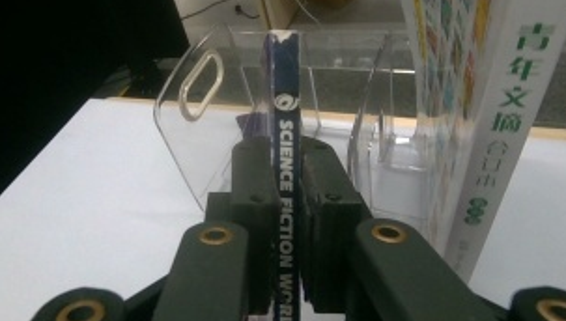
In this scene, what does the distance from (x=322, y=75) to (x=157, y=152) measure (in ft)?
0.731

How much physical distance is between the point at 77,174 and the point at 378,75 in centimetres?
38.8

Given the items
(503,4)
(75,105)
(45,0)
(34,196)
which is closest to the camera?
(503,4)

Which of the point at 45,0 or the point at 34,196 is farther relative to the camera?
the point at 45,0

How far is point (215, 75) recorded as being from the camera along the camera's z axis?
0.418 metres

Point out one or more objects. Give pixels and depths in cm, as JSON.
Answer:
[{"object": "thick white book", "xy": [492, 58], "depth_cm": 13.5}]

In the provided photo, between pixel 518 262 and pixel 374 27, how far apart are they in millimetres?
1586

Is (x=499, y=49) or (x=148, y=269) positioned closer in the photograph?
(x=499, y=49)

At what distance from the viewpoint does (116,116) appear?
570 millimetres

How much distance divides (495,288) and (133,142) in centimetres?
42.4

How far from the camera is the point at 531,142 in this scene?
0.402 m

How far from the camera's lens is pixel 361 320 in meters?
0.076

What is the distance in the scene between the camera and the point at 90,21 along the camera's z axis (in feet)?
4.993

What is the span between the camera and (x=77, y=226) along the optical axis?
17.31 inches

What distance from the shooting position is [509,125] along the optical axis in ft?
0.491

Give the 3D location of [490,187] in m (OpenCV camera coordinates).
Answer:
(0.084, 0.011, 0.176)

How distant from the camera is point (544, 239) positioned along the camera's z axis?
0.339 m

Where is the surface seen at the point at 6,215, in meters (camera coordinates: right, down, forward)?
(-0.344, 0.069, 0.474)
